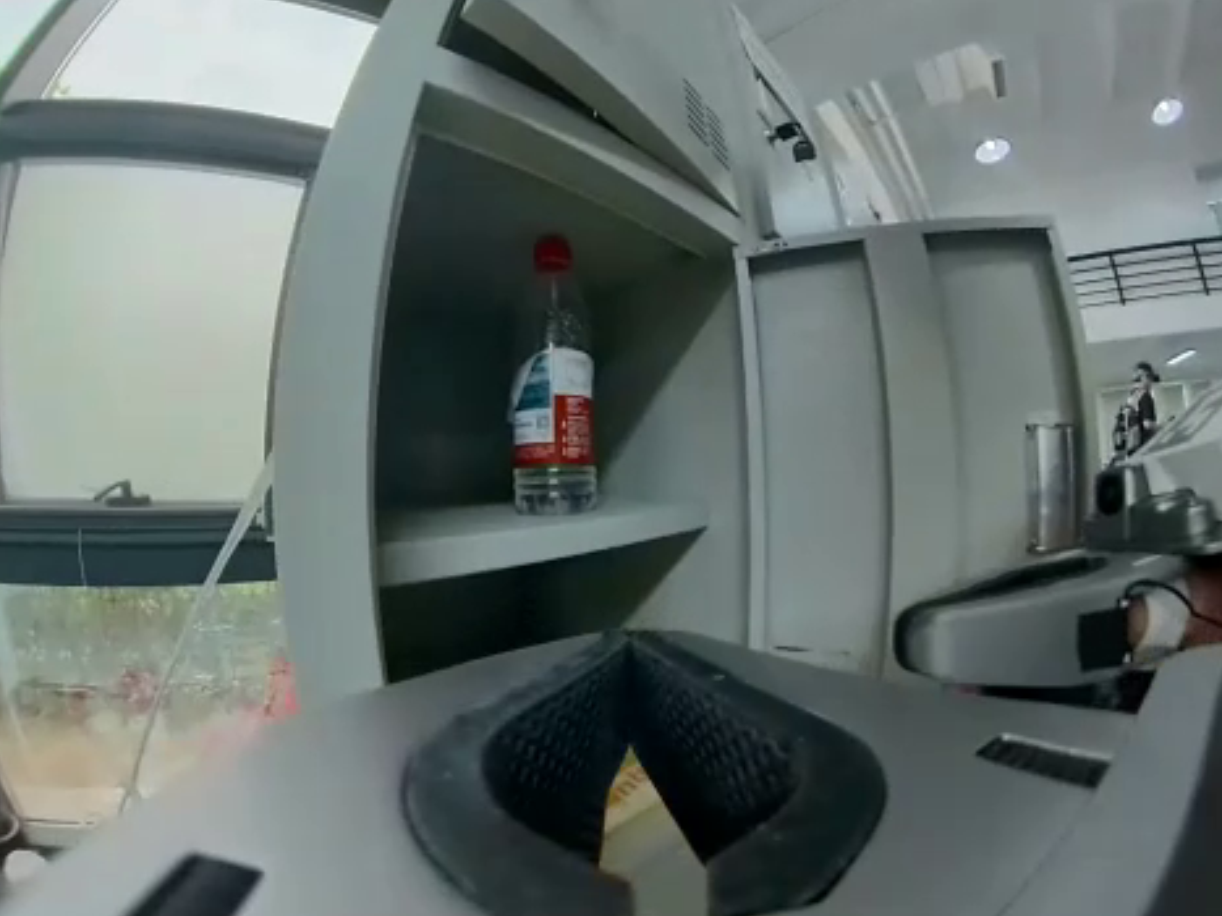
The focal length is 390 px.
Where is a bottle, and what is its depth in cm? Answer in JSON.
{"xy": [553, 427], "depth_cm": 27.0}
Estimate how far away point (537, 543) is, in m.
0.22
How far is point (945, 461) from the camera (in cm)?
22.0
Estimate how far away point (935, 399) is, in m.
0.23
